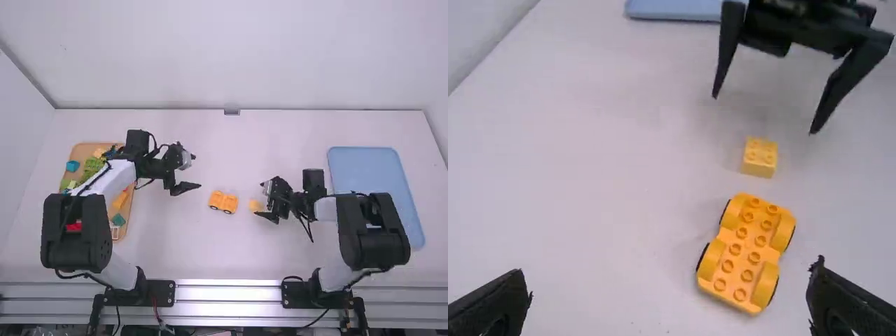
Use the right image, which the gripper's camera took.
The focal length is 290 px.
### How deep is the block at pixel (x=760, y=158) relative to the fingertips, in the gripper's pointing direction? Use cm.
19.8cm

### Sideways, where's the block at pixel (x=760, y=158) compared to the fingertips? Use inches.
right by 3.7in

